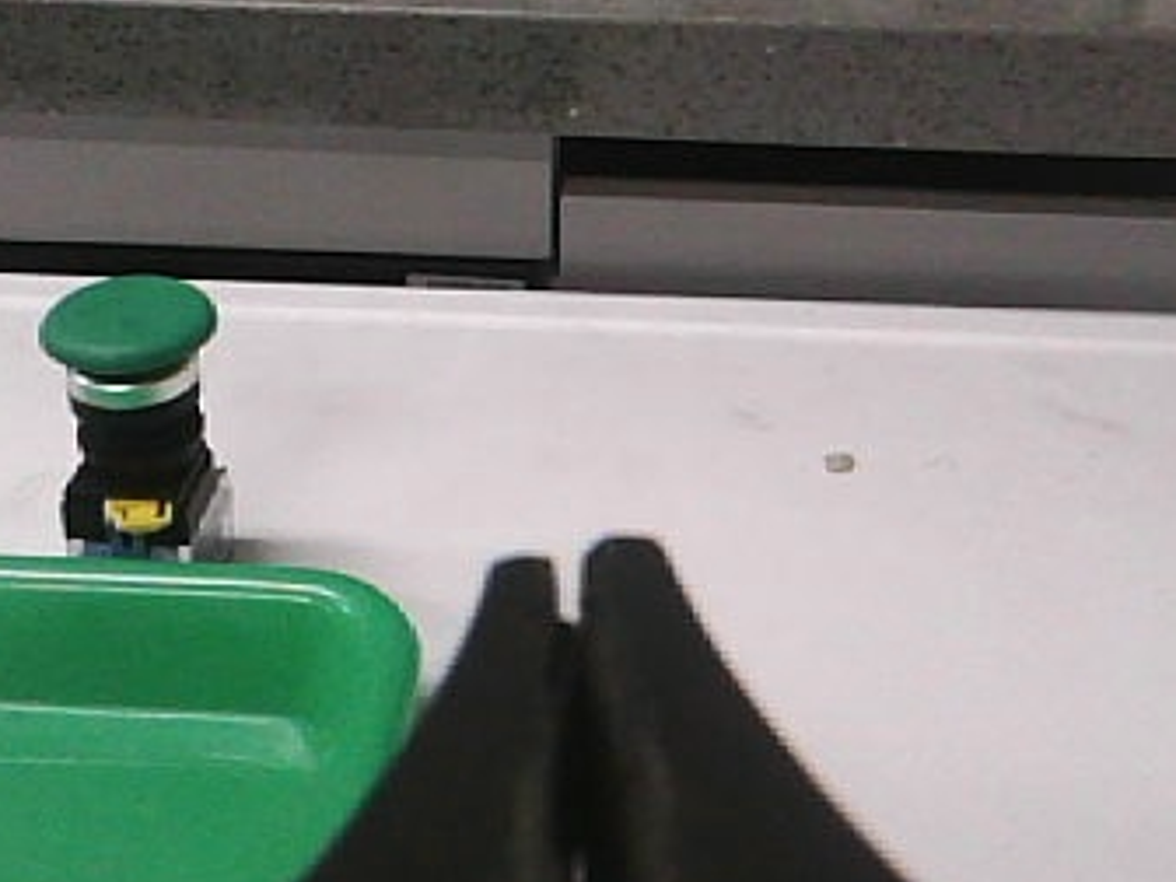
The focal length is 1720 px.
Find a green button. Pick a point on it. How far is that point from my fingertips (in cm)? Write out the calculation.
Where the fingertips would meet: pixel (604, 680), depth ≈ 11.7 cm
Green button: pixel (124, 327), depth ≈ 38.1 cm
Ahead = object depth − fingertip depth = 38.1 − 11.7 = 26.4 cm
Right of the fingertips ≈ -9.9 cm
Down from the fingertips ≈ -0.6 cm
Straight-line distance = √(ahead² + right² + down²) = √(26.4² + (-9.9)² + (-0.6)²) = 28.2 cm
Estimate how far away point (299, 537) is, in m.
0.438
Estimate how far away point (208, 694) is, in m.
0.376
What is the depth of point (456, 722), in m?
0.089
